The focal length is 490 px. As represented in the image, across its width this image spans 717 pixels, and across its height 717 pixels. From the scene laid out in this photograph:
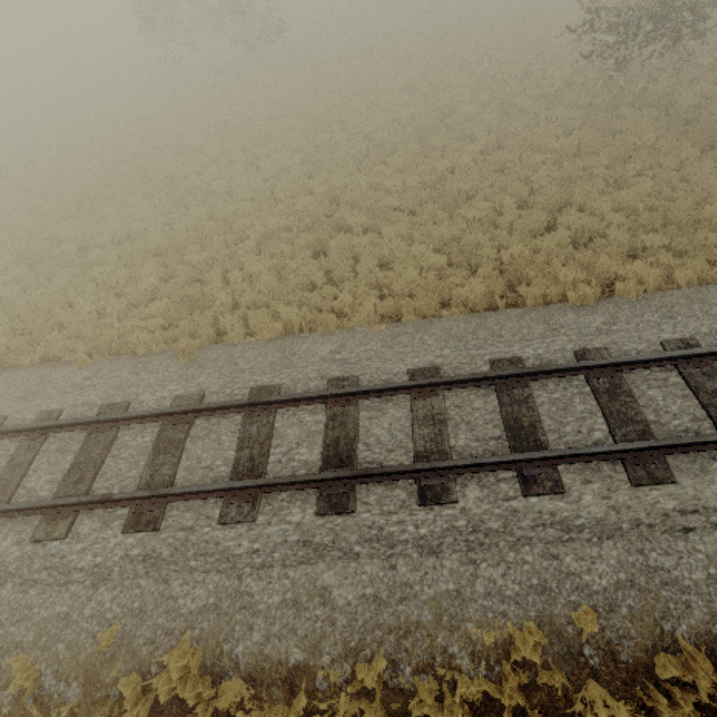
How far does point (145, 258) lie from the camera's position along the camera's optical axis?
14.1 meters

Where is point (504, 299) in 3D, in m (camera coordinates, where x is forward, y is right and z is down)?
(9.62, 2.94, -1.19)

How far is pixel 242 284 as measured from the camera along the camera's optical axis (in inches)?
465

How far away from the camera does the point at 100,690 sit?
632cm

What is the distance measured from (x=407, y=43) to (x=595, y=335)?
2476 cm

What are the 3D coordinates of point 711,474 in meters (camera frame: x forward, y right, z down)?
(6.19, 4.56, 1.48)

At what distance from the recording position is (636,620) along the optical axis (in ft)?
17.9

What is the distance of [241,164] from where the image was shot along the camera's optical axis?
17.4 m

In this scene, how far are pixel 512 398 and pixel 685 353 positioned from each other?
107 inches

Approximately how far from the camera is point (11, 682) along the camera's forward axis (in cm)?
654

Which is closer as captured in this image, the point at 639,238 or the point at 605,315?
the point at 605,315

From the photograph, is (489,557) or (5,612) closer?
(489,557)

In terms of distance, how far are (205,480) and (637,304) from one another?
802 cm

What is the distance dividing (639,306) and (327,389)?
587 centimetres

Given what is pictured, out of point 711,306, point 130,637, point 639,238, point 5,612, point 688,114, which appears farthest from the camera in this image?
point 688,114

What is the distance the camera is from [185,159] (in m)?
18.7

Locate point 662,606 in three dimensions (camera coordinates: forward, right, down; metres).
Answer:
(5.48, 3.39, 2.74)

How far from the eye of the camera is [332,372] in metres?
8.78

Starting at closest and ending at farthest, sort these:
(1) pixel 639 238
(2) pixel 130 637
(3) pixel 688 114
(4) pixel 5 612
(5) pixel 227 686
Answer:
(5) pixel 227 686
(2) pixel 130 637
(4) pixel 5 612
(1) pixel 639 238
(3) pixel 688 114

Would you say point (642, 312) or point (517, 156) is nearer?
point (642, 312)

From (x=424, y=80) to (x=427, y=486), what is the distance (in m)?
19.1

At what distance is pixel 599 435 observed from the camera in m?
6.90
